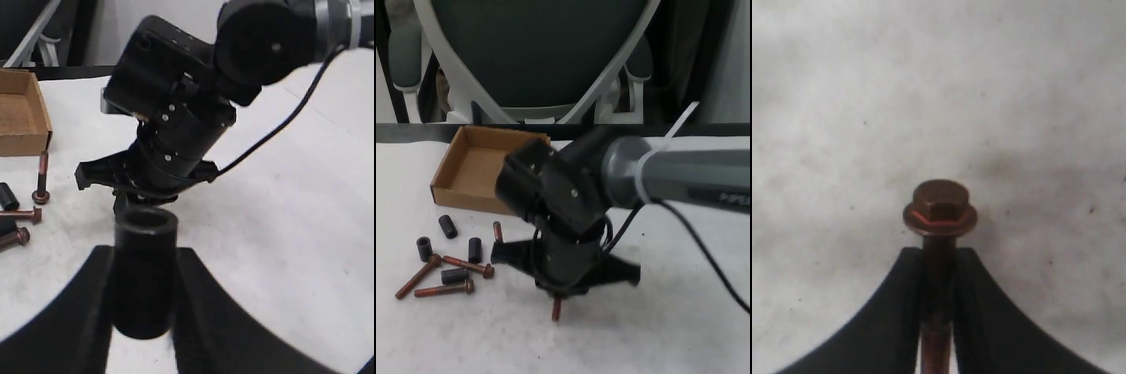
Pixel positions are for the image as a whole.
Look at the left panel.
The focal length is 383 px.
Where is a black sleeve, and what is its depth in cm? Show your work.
Position in the image: (145, 227)
Edge pixels: (137, 339), (149, 206)
Size in pixels = sqrt((149 - 137)**2 + (339 - 206)**2) = 134 px
Physical size ~ 3.8 cm
Depth = focal length * physical size / size in pixels = 383 * 3.8 / 134 = 10.9 cm
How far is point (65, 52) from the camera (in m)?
1.74
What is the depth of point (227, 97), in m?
0.31
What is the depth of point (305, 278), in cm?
46.9
